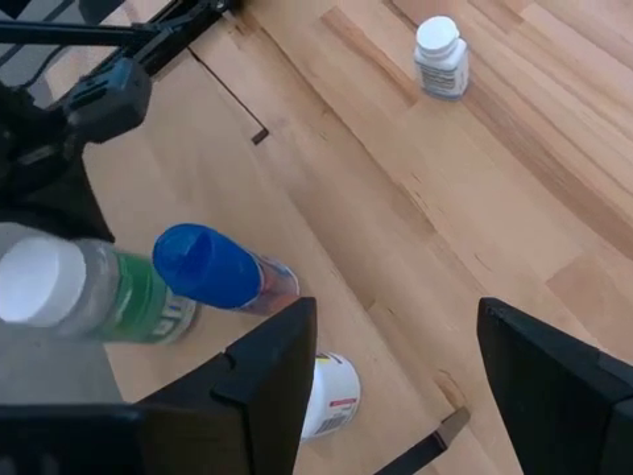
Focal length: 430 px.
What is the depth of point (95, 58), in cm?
69.2
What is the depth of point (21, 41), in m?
0.519
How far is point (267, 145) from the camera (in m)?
0.544
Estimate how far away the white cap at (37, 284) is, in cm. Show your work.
Real size ≈ 5.1 cm
Endpoints: (32, 324), (45, 237)
Size in the image = sqrt((45 - 32)^2 + (324 - 237)^2) = 88 px
Depth = focal length * real size / size in the image = 430 * 5.1 / 88 = 24.9 cm
